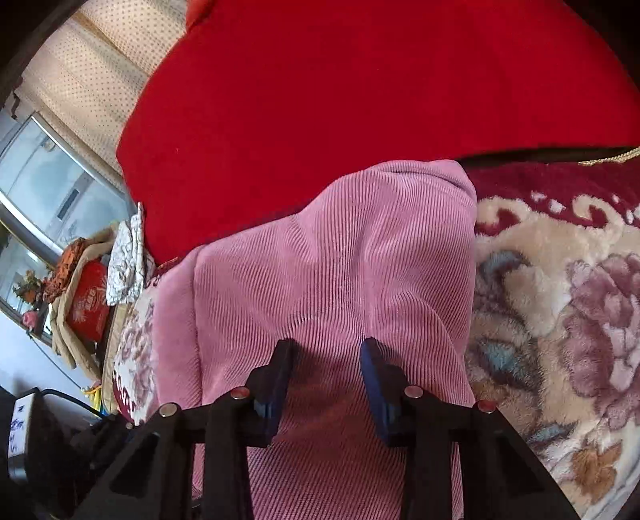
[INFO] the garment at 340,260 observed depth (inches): 5.5
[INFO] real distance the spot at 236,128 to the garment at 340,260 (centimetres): 37.9
